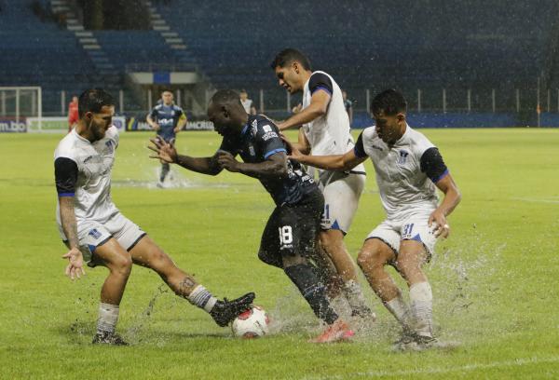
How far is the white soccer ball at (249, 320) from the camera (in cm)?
1418.7
